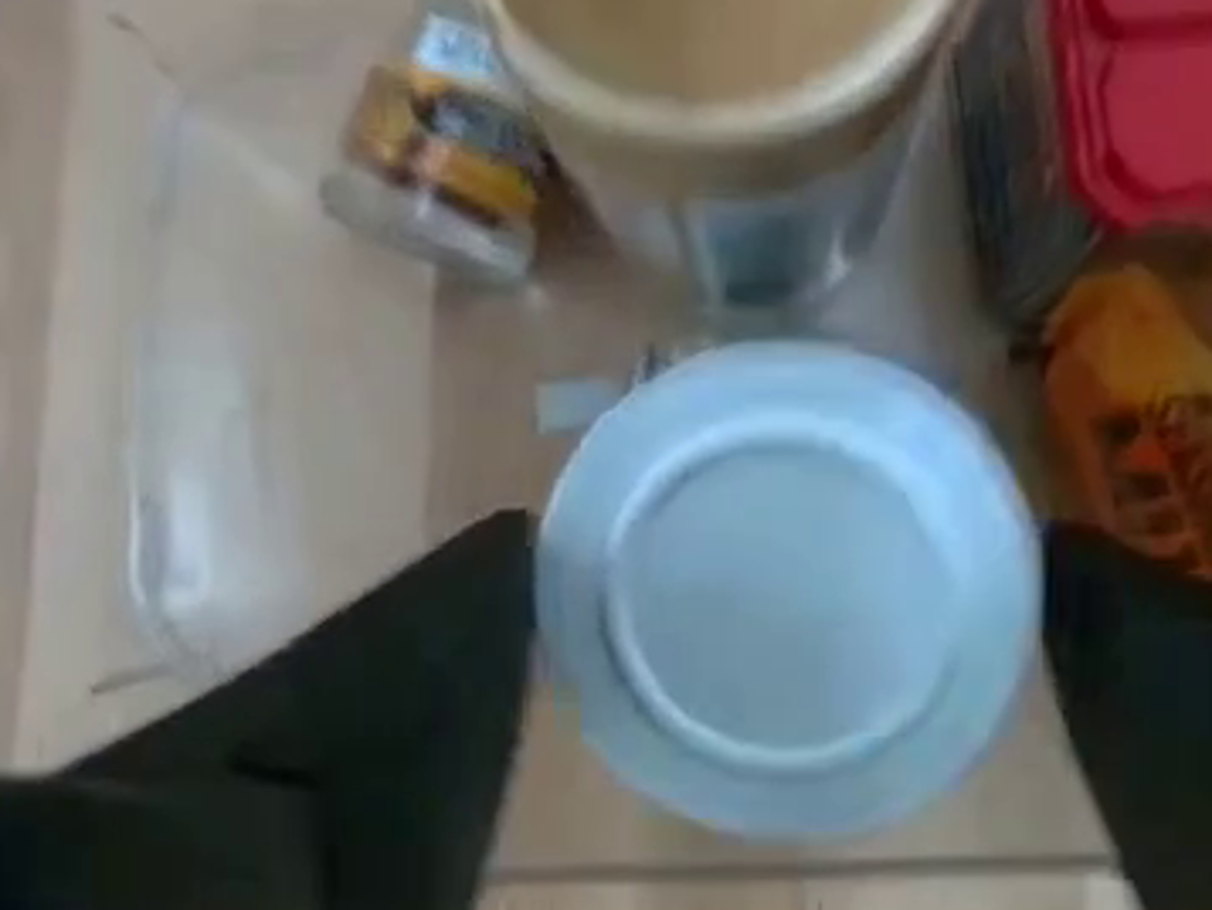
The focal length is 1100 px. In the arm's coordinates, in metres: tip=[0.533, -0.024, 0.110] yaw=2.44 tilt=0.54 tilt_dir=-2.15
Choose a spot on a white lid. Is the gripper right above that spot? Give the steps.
White lid: at (792, 589)
Spot straight below the gripper: (798, 564)
Gap right in the picture ≈ -0.001 m
Gap up in the picture ≈ -0.002 m
Picture right, in the arm's axes = (cos(yaw), sin(yaw)) = (cos(2.44), sin(2.44)) = (-0.764, 0.645)
Picture up, in the arm's axes = (-sin(yaw), cos(yaw)) = (-0.645, -0.764)
Move = gap right × picture right + gap up × picture up = -0.001 × (-0.764, 0.645) + (-0.002) × (-0.645, -0.764) = (0.002, 0.001) m
New position = tip + move = (0.533, -0.024) + (0.002, 0.001) = (0.535, -0.023) m
Distance to move = √(0.002² + 0.001²) = 0.002 m
Lined up (within 0.02 m)? 0.002 < 0.02, so yes
